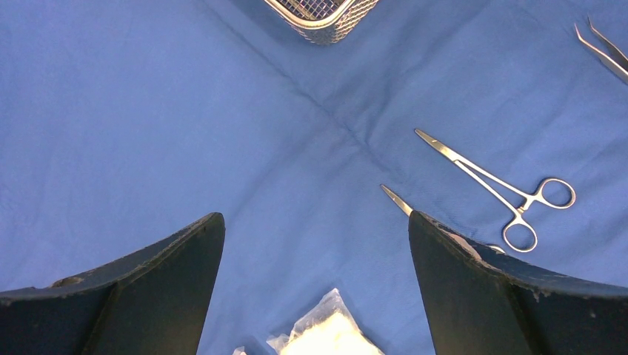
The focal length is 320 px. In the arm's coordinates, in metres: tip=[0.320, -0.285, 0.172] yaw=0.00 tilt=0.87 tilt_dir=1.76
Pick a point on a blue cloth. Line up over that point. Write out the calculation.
Blue cloth: pixel (181, 115)
Spot straight below the gripper: (350, 192)
Gap right in the picture ≈ -0.172 m
Gap up in the picture ≈ 0.078 m
Picture right, in the arm's axes = (cos(yaw), sin(yaw)) = (cos(0.00), sin(0.00)) = (1.000, 0.000)
Picture up, in the arm's axes = (-sin(yaw), cos(yaw)) = (0.000, 1.000)
Move = gap right × picture right + gap up × picture up = -0.172 × (1.000, 0.000) + 0.078 × (0.000, 1.000) = (-0.172, 0.078) m
Target = tip + move = (0.320, -0.285) + (-0.172, 0.078) = (0.148, -0.207) m
Distance to move = √((-0.172)² + 0.078²) = 0.189 m
Lined up to begin with (within 0.02 m)? 0.189 ≥ 0.02, so no
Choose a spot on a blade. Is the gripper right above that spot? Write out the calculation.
Blade: pixel (452, 155)
Spot straight below the gripper: (350, 192)
Gap right in the picture ≈ 0.089 m
Gap up in the picture ≈ 0.034 m
Picture right, in the arm's axes = (cos(yaw), sin(yaw)) = (cos(0.00), sin(0.00)) = (1.000, 0.000)
Picture up, in the arm's axes = (-sin(yaw), cos(yaw)) = (0.000, 1.000)
Move = gap right × picture right + gap up × picture up = 0.089 × (1.000, 0.000) + 0.034 × (0.000, 1.000) = (0.089, 0.034) m
Target = tip + move = (0.320, -0.285) + (0.089, 0.034) = (0.409, -0.251) m
Distance to move = √(0.089² + 0.034²) = 0.095 m
Lined up (within 0.02 m)? 0.095 ≥ 0.02, so no
